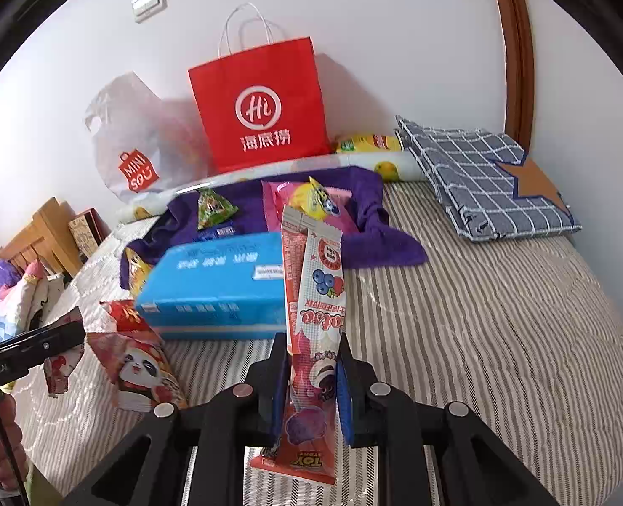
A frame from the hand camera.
Prompt: Depth order question: does the folded blue checked cloth at column 482, row 180 come after the surface at column 137, row 329 going away from the camera? (yes/no)
Response: Yes.

Prompt: Depth order question: does the surface at column 483, row 111 come after the long pink-and-white stick-shaped snack wrapper at column 313, row 319 going away from the camera? (yes/no)
Response: Yes.

Prompt: Depth order question: does the surface at column 290, row 472 come after the red-and-white panda-print packet at column 141, row 361 going away from the camera? (yes/no)
Response: No.

Prompt: Depth order question: does the surface at column 242, row 173 come after the surface at column 272, row 295 going away from the camera? (yes/no)
Response: Yes.

Prompt: Depth order question: does the surface at column 376, row 266 come after the surface at column 435, row 208 going away from the camera? (yes/no)
Response: No.

Prompt: Next, the distance between the folded blue checked cloth at column 482, row 180 and the surface at column 272, row 295. Roughly is fine. Don't use digits.
Response: Thirty-six centimetres.

